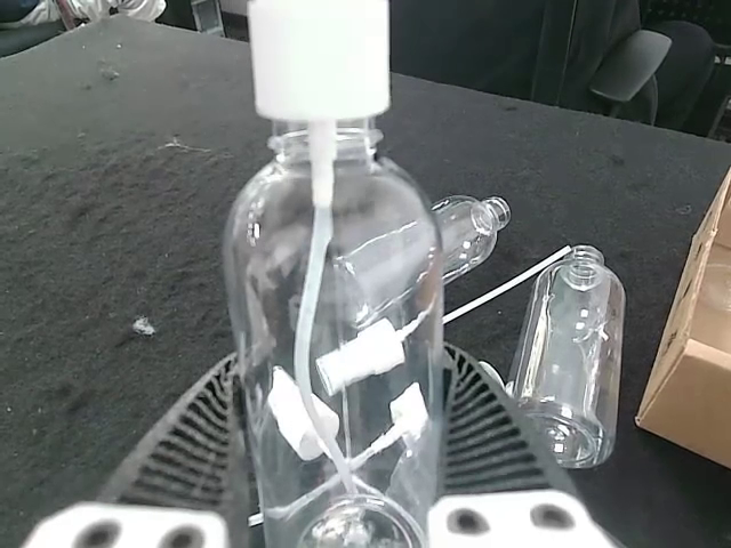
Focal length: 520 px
(1) dist the spot at (650,217) to the spot at (556,372) in m?
Solution: about 0.158 m
(2) Camera distance of the spot at (586,73) in m?
Solution: about 0.683 m
(3) Which has the larger distance to the camera, the spot at (650,217) or the spot at (295,446)?
Solution: the spot at (650,217)
(4) The spot at (130,333) is less than 0.5 m from camera, true?
Solution: yes
(5) Does the spot at (556,372) or the spot at (252,169) sit farther from the camera?
Solution: the spot at (252,169)
